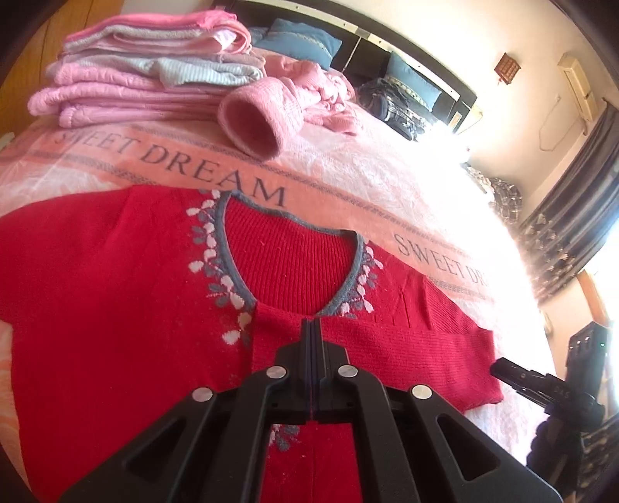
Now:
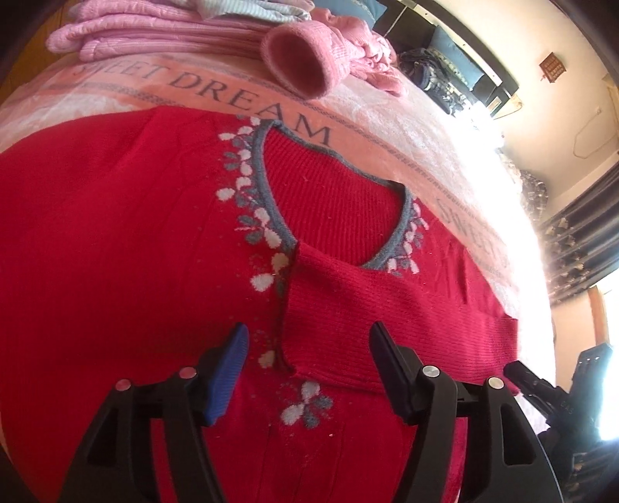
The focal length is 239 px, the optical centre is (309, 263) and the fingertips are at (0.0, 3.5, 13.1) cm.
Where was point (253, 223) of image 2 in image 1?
[221, 290]
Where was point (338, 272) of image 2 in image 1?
[292, 323]
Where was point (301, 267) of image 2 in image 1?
[261, 323]
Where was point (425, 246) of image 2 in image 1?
[380, 284]
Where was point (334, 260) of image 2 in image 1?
[288, 313]
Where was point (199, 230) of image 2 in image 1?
[178, 298]
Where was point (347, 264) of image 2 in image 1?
[301, 315]
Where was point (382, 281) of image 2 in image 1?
[335, 324]
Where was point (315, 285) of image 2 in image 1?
[274, 336]
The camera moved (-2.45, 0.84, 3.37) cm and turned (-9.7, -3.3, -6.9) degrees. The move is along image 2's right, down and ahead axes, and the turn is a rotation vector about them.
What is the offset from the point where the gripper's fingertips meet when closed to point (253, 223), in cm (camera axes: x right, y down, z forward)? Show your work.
In image 1: (221, 290)
Lens distortion: too large to triangulate
Estimated depth ≈ 15.5 cm
Right of the camera = (x - centre x) · depth / focal length = (253 - 309) · 15.5 / 239 = -3.6 cm
Down from the camera = (y - centre y) · depth / focal length = (223 - 263) · 15.5 / 239 = -2.6 cm
Offset = (right, down, depth) - fingertips = (-3.6, -2.6, 15.5) - (0.0, 3.5, 13.1) = (-3.6, -6.1, 2.4) cm
If I closed now, would that point be between the fingertips? no
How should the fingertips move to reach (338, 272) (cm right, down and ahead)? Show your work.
In image 1: (292, 323)
Lens distortion: small
Corrected for the turn = (292, 323) rotated by (9.7, 3.3, 6.9) degrees = (302, 280)
Disparity in x = 302 - 338 = -36 px
Pixels from centre = 302 - 309 = -7 px
Depth = (focal length · move right - pixels from centre · move ahead) / disparity = (239 · (-2.45) - (-7) · 3.37) / (-36) = (-585.55 - (-23.59)) / (-36) = -561.96 / (-36) = 15.6 cm
Right of the camera = (x - centre x) · depth / focal length = (338 - 309) · 15.6 / 239 = 1.9 cm
Down from the camera = (y - centre y) · depth / focal length = (272 - 263) · 15.6 / 239 = 0.6 cm
Offset = (right, down, depth) - fingertips = (1.9, 0.6, 15.6) - (0.0, 3.5, 13.1) = (1.9, -2.9, 2.5) cm
If I closed now, would that point be between the fingertips? no
